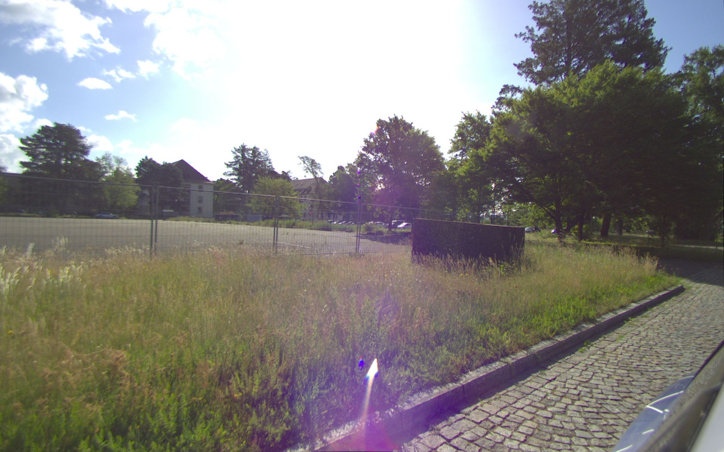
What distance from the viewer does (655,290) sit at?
848 centimetres

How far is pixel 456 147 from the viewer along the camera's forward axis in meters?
31.2

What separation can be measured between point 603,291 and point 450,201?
28.3 meters

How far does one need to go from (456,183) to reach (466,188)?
1.75m

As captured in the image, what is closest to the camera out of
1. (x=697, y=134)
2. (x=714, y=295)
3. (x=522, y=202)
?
(x=714, y=295)

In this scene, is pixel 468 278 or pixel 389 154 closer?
pixel 468 278

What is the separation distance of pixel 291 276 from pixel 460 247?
3.97m

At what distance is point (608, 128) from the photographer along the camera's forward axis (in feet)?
65.8

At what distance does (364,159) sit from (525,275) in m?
31.8

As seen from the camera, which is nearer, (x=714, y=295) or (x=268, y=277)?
(x=268, y=277)

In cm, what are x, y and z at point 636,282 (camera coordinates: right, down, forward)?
(658, 137, 881)

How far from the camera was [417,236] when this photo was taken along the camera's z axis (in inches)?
356

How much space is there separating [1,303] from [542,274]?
797 cm

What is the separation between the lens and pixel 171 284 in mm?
5670

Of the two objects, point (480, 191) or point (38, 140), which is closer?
point (480, 191)

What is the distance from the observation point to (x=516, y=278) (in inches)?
275

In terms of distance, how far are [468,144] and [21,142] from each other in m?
92.9

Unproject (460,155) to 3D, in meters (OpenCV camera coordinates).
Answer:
(8.37, -5.13, 30.17)

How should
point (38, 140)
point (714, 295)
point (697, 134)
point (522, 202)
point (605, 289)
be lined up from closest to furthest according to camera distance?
point (605, 289) < point (714, 295) < point (697, 134) < point (522, 202) < point (38, 140)

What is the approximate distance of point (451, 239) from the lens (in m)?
8.32

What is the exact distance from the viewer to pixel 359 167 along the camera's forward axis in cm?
3755

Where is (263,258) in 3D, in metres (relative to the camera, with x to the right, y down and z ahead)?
(-1.69, 0.65, 6.74)

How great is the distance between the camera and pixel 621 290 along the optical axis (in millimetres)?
7825
